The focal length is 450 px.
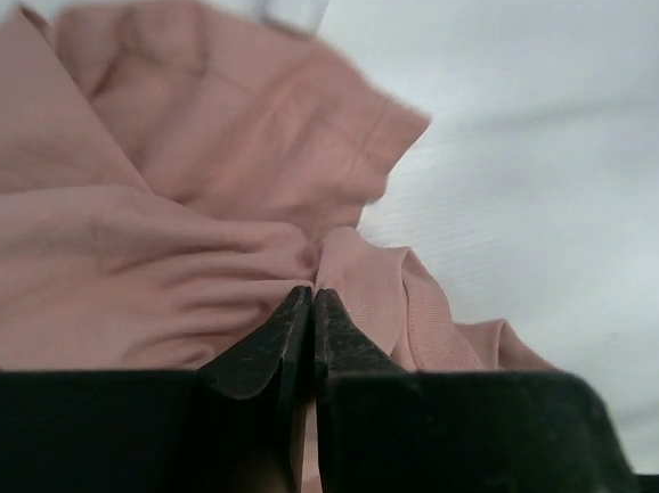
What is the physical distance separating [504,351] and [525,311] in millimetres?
59

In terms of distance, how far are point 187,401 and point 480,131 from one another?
25.8 cm

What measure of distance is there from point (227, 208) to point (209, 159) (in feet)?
0.077

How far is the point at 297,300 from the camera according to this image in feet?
0.421

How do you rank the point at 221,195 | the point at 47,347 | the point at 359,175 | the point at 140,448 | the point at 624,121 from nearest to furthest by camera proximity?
the point at 140,448 < the point at 47,347 < the point at 221,195 < the point at 359,175 < the point at 624,121

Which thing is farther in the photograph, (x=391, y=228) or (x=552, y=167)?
(x=552, y=167)

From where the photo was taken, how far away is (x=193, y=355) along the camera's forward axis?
0.186m

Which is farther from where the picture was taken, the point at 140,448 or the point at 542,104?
the point at 542,104

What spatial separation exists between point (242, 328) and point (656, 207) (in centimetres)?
27.1

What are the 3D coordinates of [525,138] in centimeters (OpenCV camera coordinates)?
(11.7, -6.5, 26.6)

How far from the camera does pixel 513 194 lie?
0.862 ft

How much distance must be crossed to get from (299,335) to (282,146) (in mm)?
136

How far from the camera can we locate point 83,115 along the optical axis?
0.185 metres

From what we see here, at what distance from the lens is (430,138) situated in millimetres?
253

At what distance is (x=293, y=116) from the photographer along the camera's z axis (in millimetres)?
222

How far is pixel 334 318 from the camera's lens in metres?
0.112

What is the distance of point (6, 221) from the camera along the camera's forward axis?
169 millimetres

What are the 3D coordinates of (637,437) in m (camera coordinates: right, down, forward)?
(0.191, 0.119, 0.272)

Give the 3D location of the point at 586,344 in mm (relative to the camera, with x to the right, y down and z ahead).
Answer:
(156, 60, 268)

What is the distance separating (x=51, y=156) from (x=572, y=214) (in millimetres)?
278

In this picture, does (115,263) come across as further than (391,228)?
No

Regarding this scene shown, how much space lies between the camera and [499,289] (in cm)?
25.8

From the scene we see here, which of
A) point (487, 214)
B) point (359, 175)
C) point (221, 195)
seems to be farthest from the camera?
point (487, 214)
